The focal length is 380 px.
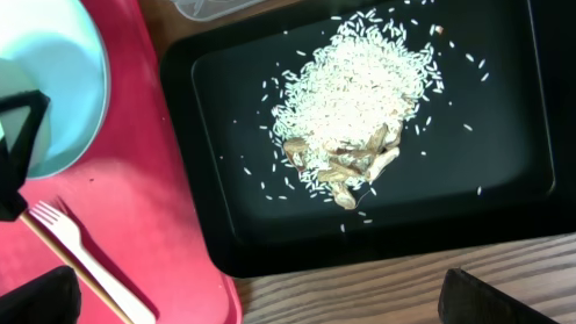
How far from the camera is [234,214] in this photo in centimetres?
32.3

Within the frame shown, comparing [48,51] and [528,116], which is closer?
[528,116]

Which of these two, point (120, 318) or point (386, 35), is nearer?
point (386, 35)

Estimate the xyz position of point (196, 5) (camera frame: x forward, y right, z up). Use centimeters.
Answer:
(28.5, -7.1, 12.3)

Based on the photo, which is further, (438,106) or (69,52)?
(69,52)

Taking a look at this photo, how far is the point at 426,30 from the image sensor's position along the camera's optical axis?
0.273m

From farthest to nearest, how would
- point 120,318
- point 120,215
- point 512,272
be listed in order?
point 120,318
point 120,215
point 512,272

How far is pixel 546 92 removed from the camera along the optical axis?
27.2 cm

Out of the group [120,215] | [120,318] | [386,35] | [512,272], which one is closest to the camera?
[386,35]

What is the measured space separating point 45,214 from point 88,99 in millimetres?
125

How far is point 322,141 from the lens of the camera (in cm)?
29.6

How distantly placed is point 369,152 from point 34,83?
0.973 ft

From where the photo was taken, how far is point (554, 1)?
24.6cm

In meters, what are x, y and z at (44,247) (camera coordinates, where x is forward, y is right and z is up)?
(0.356, -0.241, -0.085)

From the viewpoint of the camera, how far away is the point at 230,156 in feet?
1.024

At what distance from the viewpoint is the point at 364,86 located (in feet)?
0.929

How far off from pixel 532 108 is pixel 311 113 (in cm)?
15.5

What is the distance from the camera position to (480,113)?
0.281 m

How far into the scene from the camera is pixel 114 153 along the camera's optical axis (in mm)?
325

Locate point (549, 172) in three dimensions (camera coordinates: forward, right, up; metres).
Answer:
(0.284, 0.188, -0.007)

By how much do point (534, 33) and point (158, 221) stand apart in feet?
1.067

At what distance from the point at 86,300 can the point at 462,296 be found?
37.8 cm

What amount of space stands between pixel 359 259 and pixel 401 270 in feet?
0.166
